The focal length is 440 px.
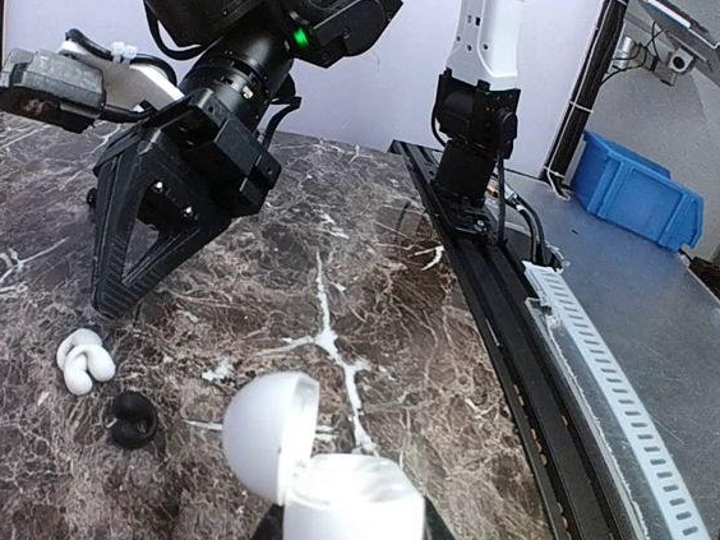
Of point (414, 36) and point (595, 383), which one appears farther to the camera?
point (414, 36)

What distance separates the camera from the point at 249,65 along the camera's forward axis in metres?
0.233

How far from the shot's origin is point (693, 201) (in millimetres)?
583

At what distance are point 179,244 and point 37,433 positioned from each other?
11.7cm

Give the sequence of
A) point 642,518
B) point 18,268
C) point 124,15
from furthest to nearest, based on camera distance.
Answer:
1. point 124,15
2. point 18,268
3. point 642,518

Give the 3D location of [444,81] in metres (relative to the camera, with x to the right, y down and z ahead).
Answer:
(0.092, -0.202, 0.434)

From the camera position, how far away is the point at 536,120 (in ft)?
2.237

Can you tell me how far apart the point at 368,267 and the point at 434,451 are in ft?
0.545

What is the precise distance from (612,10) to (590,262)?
446 mm

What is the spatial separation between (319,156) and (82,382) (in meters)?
0.414

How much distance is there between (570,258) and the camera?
0.463 m

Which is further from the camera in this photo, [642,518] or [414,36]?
[414,36]

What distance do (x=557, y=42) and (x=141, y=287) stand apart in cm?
70.9

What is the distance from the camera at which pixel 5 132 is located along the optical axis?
0.410m

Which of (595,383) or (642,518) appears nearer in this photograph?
(642,518)

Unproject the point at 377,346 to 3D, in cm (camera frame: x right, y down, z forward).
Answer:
(1.1, 4.7, 26.6)

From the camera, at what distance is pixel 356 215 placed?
16.33 inches

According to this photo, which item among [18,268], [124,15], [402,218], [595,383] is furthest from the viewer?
[124,15]

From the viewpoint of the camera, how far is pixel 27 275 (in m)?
0.231

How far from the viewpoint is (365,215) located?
0.420 metres

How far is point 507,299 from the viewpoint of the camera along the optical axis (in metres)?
0.356

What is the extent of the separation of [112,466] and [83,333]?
0.073 metres

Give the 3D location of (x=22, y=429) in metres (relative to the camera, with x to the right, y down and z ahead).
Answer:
(-0.154, 0.072, 0.149)
